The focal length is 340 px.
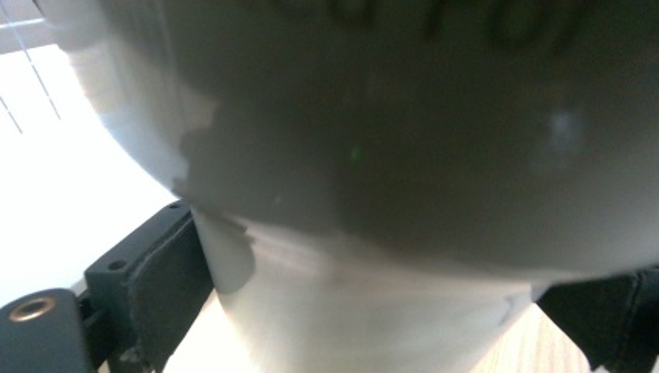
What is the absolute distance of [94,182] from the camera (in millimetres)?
238

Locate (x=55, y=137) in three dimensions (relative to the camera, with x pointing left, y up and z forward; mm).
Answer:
(228, 41, 277)

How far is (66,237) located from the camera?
201 millimetres

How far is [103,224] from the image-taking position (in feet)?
0.69

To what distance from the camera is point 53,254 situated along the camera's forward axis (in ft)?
0.62

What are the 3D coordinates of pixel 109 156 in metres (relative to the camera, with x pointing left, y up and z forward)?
(0.172, 0.024, 0.262)

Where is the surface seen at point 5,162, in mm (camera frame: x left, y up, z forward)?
(240, 18, 249)

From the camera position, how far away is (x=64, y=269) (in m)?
0.18

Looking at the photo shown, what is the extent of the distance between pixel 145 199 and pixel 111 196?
0.077ft

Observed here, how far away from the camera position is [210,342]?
163 mm

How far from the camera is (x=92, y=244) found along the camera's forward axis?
0.645 feet

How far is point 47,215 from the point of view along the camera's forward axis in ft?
0.70

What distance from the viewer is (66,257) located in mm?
189

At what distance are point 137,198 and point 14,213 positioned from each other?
0.232 feet
